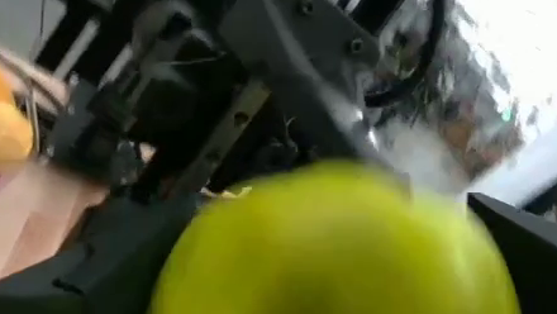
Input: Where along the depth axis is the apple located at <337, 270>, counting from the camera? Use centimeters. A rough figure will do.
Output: around 8 cm
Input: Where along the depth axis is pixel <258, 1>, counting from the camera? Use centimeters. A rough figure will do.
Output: around 13 cm
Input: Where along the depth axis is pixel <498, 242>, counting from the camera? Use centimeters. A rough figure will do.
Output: around 9 cm
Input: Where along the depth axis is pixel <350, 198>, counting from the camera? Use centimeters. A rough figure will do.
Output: around 8 cm
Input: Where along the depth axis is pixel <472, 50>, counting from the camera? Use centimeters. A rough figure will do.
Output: around 487 cm
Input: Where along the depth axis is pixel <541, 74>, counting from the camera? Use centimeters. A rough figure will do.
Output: around 447 cm
